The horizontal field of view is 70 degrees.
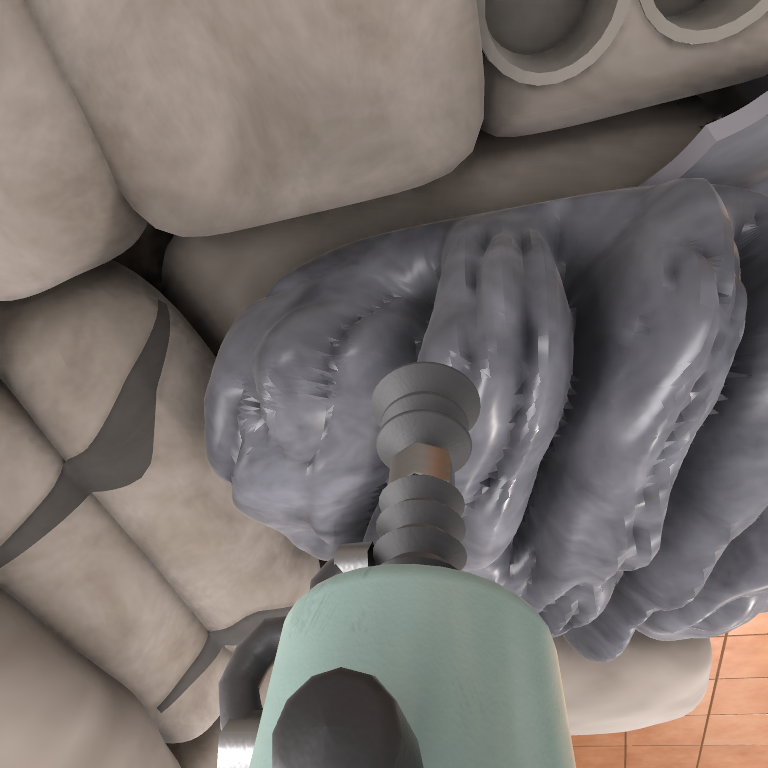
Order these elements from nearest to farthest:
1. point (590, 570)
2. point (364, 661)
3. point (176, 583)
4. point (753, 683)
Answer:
1. point (364, 661)
2. point (590, 570)
3. point (176, 583)
4. point (753, 683)

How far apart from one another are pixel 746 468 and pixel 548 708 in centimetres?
35.0

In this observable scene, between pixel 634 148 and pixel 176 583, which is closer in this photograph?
pixel 634 148

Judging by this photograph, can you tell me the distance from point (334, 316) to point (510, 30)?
0.249 meters

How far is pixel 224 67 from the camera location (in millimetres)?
330

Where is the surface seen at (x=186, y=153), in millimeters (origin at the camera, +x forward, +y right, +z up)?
(364, -132, 154)

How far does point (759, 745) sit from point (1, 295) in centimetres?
305.5

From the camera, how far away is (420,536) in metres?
0.088

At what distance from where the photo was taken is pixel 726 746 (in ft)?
7.524

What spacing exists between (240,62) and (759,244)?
1.125 ft

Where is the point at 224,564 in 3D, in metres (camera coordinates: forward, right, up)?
(0.565, -0.166, -0.188)

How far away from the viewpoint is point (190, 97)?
342mm

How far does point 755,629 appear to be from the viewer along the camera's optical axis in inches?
68.41

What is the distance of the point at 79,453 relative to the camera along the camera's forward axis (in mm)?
449

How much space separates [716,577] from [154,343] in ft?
1.711

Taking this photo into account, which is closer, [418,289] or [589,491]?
[589,491]

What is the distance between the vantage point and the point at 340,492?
409 millimetres

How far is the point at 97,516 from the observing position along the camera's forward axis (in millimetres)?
475

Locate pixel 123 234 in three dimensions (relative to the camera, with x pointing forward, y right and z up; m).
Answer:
(0.417, -0.200, 0.115)

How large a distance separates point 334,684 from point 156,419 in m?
0.469

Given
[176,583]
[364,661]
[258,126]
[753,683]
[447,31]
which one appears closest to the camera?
[364,661]

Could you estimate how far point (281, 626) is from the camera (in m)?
0.086
